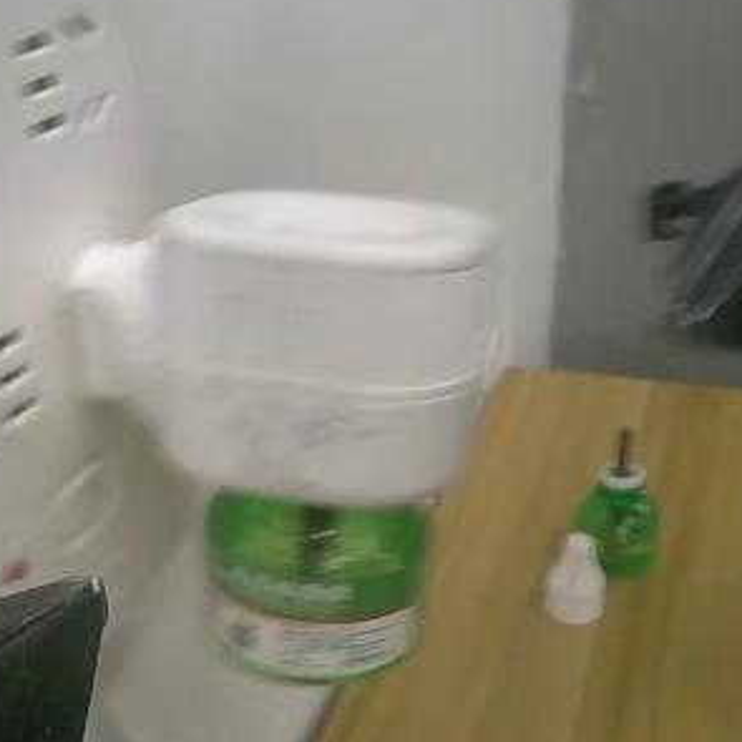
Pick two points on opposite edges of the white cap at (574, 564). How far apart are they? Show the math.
Actual span ≈ 4.3 cm
Opposite edges: (574, 531), (574, 625)
Span in pixels = 625 - 531 = 94 px
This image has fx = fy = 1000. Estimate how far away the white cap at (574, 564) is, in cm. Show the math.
Distance from the camera = focal length × actual span / span in pixels = 1000 × 4.3 / 94 = 45.7 cm
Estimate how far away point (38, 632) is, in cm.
8.4
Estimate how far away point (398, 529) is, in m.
0.185
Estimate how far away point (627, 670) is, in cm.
43.6
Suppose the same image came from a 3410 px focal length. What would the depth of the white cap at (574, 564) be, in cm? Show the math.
Distance from the camera = focal length × actual span / span in pixels = 3410 × 4.3 / 94 = 156.0 cm
